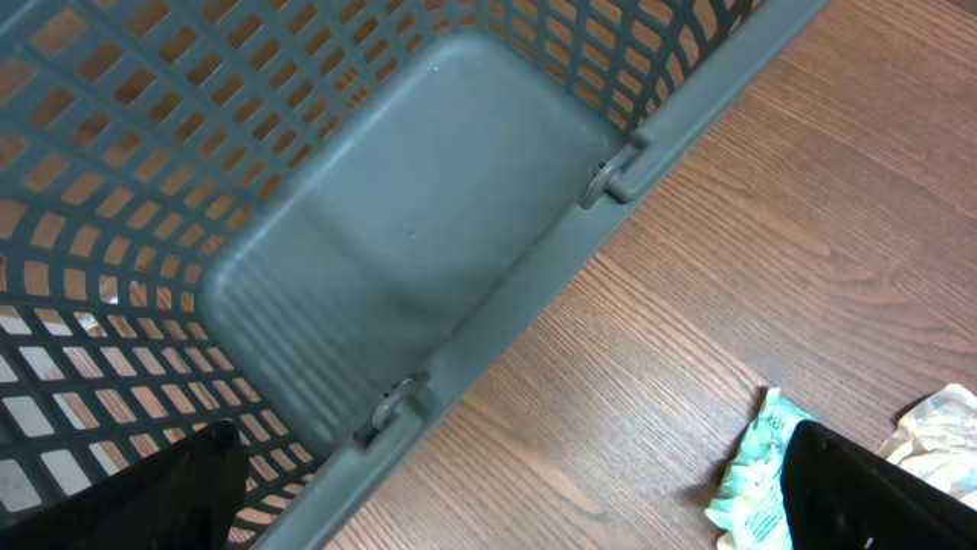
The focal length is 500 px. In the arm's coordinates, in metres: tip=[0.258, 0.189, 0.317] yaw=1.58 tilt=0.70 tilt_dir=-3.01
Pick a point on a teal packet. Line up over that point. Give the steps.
Teal packet: pixel (744, 511)
Where the gripper would land: (529, 410)
Error right in the picture: about 0.150 m
Error up in the picture: about -0.066 m
Picture right, in the arm's axes = (cos(yaw), sin(yaw)) = (cos(1.58), sin(1.58)) = (-0.009, 1.000)
Picture up, in the arm's axes = (-sin(yaw), cos(yaw)) = (-1.000, -0.009)
Move = error right * picture right + error up * picture up = 0.150 * (-0.009, 1.000) + (-0.066) * (-1.000, -0.009) = (0.065, 0.151) m
New position = tip + move = (0.258, 0.189) + (0.065, 0.151) = (0.323, 0.340) m
Distance to move = sqrt(0.065^2 + 0.151^2) = 0.164 m
Lined up to begin with (within 0.02 m)? 0.164 >= 0.02, so no
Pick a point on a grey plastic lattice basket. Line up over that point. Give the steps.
Grey plastic lattice basket: pixel (321, 177)
Where the gripper would land: (529, 410)
Error right in the picture: about -0.186 m
Error up in the picture: about 0.201 m
Picture right, in the arm's axes = (cos(yaw), sin(yaw)) = (cos(1.58), sin(1.58)) = (-0.009, 1.000)
Picture up, in the arm's axes = (-sin(yaw), cos(yaw)) = (-1.000, -0.009)
Move = error right * picture right + error up * picture up = -0.186 * (-0.009, 1.000) + 0.201 * (-1.000, -0.009) = (-0.199, -0.188) m
New position = tip + move = (0.258, 0.189) + (-0.199, -0.188) = (0.059, 0.001) m
Distance to move = sqrt((-0.199)^2 + (-0.188)^2) = 0.274 m
Lined up to begin with (within 0.02 m)? 0.274 >= 0.02, so no
